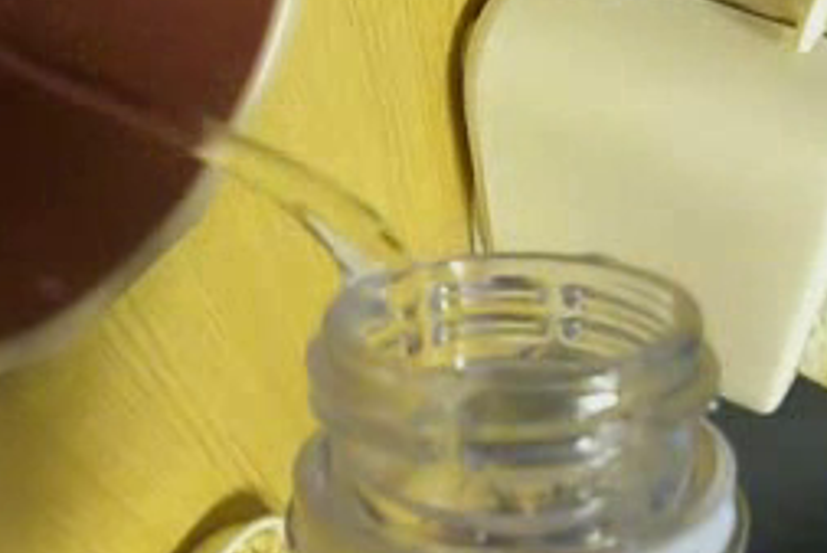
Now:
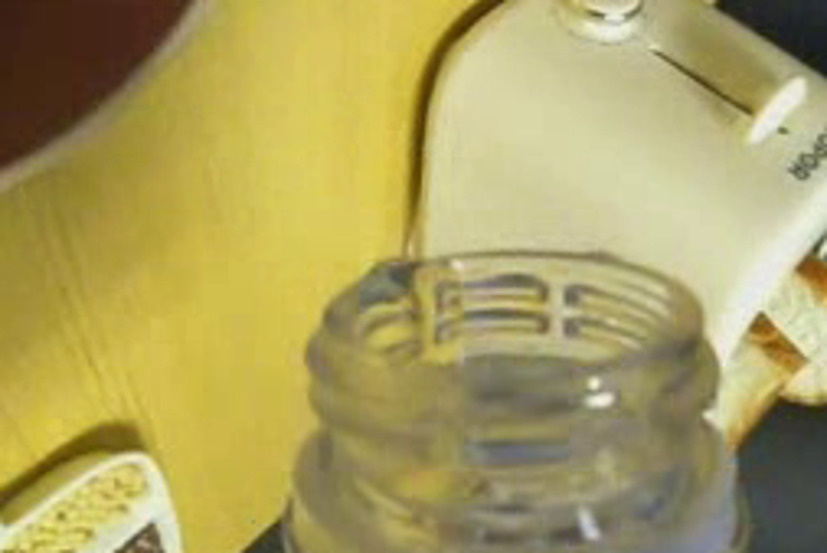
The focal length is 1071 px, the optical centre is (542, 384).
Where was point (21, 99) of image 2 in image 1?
[110, 196]
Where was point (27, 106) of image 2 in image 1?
[121, 202]
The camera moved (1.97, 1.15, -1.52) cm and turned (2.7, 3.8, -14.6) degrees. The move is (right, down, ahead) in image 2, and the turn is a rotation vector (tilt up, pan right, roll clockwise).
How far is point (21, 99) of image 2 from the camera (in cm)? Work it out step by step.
Match in image 1: (110, 196)
Lens distortion: too large to triangulate
Depth by eye ≈ 12.2 cm
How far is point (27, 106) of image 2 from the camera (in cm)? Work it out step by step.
Match in image 1: (121, 202)
Lens distortion: too large to triangulate
Depth by eye ≈ 12.2 cm
